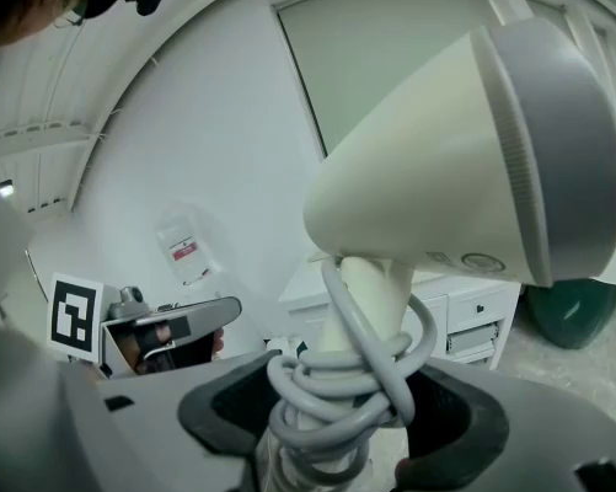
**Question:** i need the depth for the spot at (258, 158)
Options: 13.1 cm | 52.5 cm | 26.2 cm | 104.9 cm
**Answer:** 104.9 cm

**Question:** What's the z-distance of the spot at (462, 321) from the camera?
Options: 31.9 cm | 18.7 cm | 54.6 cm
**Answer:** 54.6 cm

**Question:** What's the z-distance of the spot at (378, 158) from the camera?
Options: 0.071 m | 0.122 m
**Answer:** 0.071 m

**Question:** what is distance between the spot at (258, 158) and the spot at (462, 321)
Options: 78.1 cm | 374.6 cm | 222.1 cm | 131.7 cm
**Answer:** 131.7 cm

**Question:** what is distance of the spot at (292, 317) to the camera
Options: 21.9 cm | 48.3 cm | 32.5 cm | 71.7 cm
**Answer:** 71.7 cm

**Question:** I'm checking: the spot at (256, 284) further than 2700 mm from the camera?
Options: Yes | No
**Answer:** No

